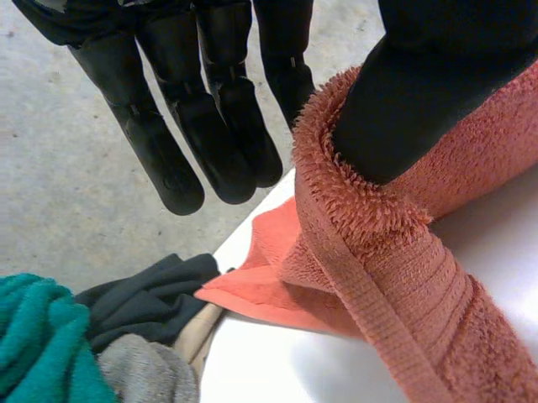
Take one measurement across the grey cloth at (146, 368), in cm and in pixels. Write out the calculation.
True span ~ 7.5 cm
Opposite edges: (101, 368), (191, 368)
Span in the image = 191 - 101 = 90 px
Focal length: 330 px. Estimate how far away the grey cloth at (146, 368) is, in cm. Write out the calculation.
Distance from the camera = focal length * true span / span in the image = 330 * 7.5 / 90 = 27.5 cm
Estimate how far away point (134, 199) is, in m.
0.588
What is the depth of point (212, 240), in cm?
63.5
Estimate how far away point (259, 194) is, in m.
0.664
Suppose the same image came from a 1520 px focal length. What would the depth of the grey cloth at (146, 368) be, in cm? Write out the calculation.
Distance from the camera = focal length * true span / span in the image = 1520 * 7.5 / 90 = 126.7 cm
